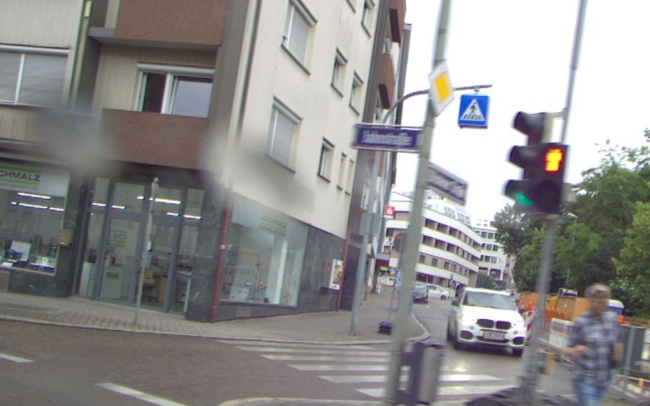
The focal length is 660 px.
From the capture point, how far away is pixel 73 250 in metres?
17.8

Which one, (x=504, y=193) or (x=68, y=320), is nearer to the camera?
(x=504, y=193)

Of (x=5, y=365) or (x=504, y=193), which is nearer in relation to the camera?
(x=504, y=193)

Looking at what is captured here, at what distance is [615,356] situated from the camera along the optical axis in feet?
18.8

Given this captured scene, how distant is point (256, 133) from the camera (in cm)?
1791

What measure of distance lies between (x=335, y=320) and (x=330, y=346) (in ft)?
21.5

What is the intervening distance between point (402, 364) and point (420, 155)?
1976 millimetres

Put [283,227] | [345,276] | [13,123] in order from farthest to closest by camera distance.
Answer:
[345,276] > [283,227] > [13,123]

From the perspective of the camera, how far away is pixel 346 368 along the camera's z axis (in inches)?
440

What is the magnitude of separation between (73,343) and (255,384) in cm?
370

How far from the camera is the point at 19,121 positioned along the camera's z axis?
1812 centimetres

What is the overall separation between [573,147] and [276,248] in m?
16.0

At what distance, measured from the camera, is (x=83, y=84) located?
17925 mm

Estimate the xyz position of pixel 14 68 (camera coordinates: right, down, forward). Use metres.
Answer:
(-7.88, -3.23, 18.64)

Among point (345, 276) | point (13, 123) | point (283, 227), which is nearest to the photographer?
point (13, 123)

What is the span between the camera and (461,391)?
9.99m

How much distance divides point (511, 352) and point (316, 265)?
8134 millimetres

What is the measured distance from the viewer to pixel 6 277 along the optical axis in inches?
721

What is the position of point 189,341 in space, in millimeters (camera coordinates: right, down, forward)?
(-2530, 2527, 12599)

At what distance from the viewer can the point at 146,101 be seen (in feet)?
67.4

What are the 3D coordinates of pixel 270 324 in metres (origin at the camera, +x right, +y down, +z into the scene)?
(-1.43, 3.16, 17.87)

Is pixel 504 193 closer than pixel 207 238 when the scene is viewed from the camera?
Yes

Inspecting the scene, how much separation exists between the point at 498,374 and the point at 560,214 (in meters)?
8.17
